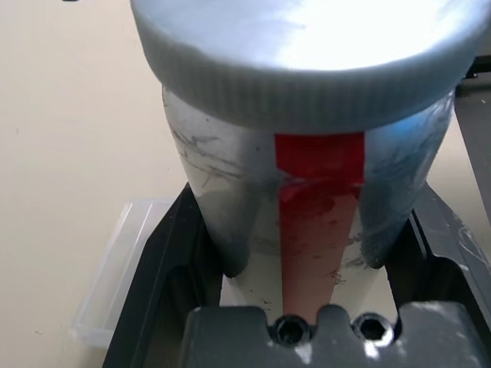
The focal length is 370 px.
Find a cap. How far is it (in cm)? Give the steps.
Pixel: (303, 32)
Endpoints: (139, 32), (482, 32)
Size in pixels = 482 − 139 = 343 px
True size ≈ 4.9 cm
Distance from the camera = focal length × true size / size in pixels = 370 × 4.9 / 343 = 5.3 cm
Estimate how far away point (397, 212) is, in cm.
7.6
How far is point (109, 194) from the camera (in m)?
0.30
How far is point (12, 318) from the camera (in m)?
0.24
